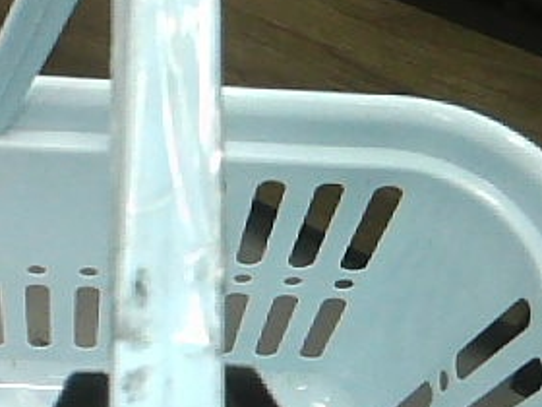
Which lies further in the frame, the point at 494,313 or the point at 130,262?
the point at 494,313

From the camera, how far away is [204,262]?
11.9 cm

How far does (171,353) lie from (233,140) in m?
0.15

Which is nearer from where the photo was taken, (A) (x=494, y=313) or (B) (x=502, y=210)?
(B) (x=502, y=210)

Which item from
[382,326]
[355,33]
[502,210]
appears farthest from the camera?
[355,33]

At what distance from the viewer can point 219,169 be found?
0.416 feet

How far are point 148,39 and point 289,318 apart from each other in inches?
8.75

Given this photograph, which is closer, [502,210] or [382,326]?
[502,210]

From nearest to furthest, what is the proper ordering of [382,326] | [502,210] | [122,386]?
1. [122,386]
2. [502,210]
3. [382,326]

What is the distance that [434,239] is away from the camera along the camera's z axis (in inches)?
10.24

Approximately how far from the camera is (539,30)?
989 millimetres

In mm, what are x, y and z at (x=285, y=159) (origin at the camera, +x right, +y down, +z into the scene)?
(4, -12, 263)

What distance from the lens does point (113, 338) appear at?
112mm

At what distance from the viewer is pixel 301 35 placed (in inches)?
45.07

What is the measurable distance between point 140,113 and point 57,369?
245mm

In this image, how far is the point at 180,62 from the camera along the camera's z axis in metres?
0.13

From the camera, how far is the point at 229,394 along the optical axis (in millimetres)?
111

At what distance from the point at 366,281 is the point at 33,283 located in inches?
4.21

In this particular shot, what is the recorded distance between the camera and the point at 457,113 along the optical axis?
0.856 feet

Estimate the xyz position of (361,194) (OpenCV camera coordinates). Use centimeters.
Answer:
(2.6, -0.2, 28.2)

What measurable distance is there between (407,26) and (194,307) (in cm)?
98.3

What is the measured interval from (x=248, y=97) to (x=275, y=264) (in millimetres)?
80

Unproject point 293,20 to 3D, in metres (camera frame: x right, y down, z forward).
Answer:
(0.025, -0.215, 1.134)
